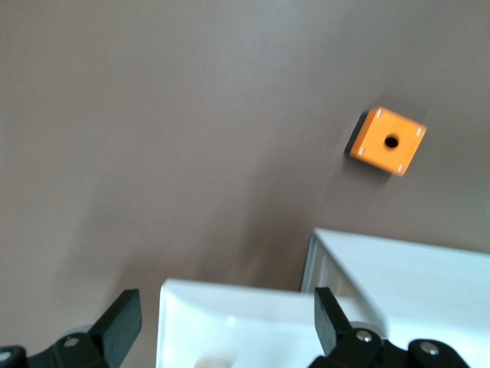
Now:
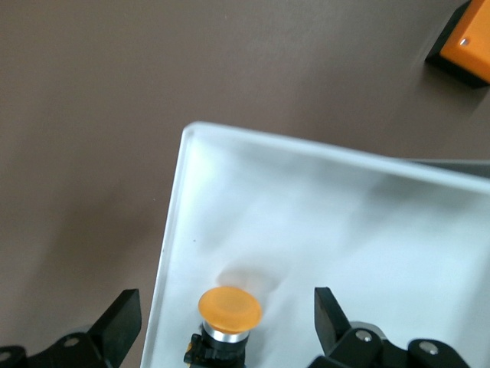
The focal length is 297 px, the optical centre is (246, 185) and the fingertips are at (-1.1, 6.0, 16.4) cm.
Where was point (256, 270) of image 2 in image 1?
[217, 359]
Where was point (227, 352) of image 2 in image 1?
out of view
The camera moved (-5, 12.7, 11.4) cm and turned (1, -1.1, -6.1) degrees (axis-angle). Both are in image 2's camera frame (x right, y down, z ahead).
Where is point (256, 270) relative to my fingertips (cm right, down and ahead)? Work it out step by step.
In image 1: (217, 359)
Lens distortion: small
Corrected for the turn = (217, 359) rotated by (-1, 1.1, 6.1) degrees = (204, 362)
Shift in y = 362 − 270 = 92 px
Pixels from centre = 362 − 185 = 177 px
Depth = (focal length × move down − pixels from centre × move ahead) ÷ shift = (297 × 12.7 − 177 × 11.4) ÷ 92 = (3771.9 − 2017.8) ÷ 92 = 1754.1 ÷ 92 = 19.1 cm
Right of the camera = (x − centre x) × depth ÷ focal length = (256 − 246) × 19.1 ÷ 297 = 0.6 cm
Down from the camera = (y − centre y) × depth ÷ focal length = (270 − 185) × 19.1 ÷ 297 = 5.5 cm
From the fingertips = (right, down, depth) − fingertips = (0.6, 5.5, 19.1) − (-1.1, 6.0, 16.4) = (1.7, -0.5, 2.7) cm
Between the fingers? no
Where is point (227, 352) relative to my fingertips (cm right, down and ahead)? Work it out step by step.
In image 1: out of view, so can't triangulate
Depth by eye ≈ 17.1 cm
Right of the camera = (x − centre x) × depth ÷ focal length = (227 − 246) × 17.1 ÷ 297 = -1.1 cm
Down from the camera = (y − centre y) × depth ÷ focal length = (352 − 185) × 17.1 ÷ 297 = 9.6 cm
From the fingertips = (right, down, depth) − fingertips = (-1.1, 9.6, 17.1) − (-1.1, 6.0, 16.4) = (0.0, 3.6, 0.7) cm
Between the fingers? no
